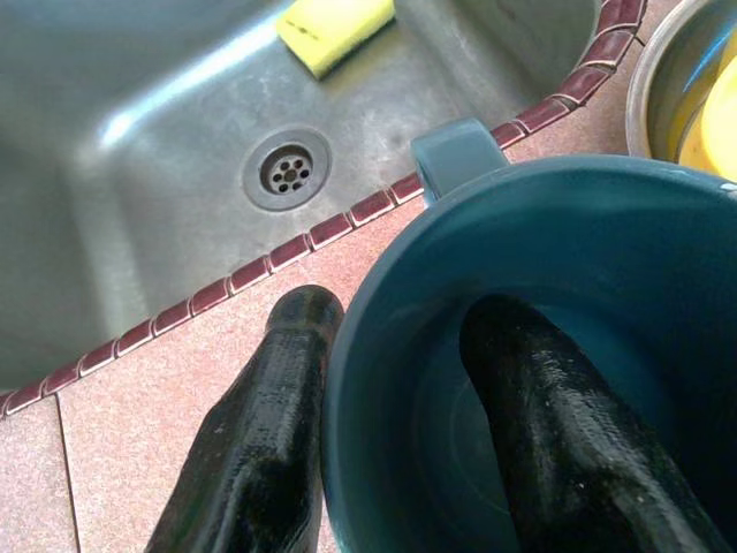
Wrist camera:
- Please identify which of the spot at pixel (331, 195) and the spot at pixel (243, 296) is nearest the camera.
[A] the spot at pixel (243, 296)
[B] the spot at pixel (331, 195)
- A
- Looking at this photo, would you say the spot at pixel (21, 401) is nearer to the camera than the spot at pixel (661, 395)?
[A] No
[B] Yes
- A
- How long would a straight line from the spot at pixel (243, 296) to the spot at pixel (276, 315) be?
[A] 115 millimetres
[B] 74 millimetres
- A
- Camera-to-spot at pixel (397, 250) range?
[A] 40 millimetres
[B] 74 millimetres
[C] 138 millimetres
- B
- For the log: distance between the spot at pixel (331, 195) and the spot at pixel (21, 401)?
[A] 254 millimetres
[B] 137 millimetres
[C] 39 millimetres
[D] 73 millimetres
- A
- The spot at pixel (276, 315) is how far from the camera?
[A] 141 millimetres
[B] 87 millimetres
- B
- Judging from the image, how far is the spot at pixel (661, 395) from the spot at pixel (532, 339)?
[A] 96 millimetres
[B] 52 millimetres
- B
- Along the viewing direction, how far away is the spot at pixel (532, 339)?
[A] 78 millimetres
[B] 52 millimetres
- A
